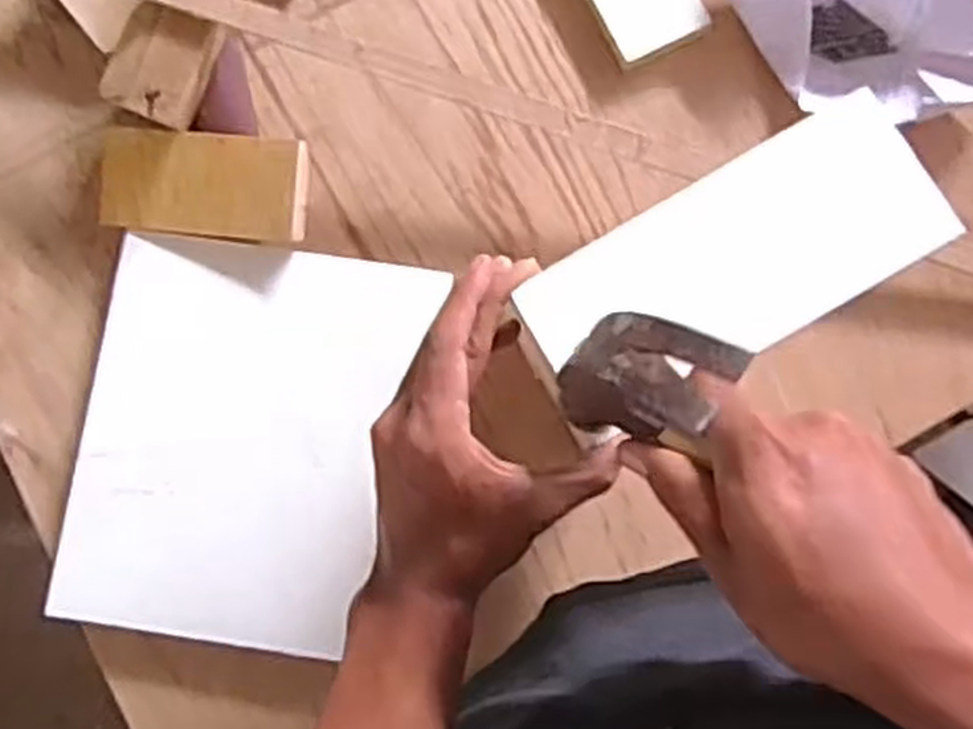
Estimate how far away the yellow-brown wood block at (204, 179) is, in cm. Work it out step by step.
Edges: (99, 177), (307, 195)
True span ≈ 13.2 cm
Span in pixels = sqrt((307 - 99)^2 + (195 - 177)^2) = 209 px
Focal length ≈ 1030 px
Distance from the camera = focal length * true span / span in pixels = 1030 * 13.2 / 209 = 65.1 cm
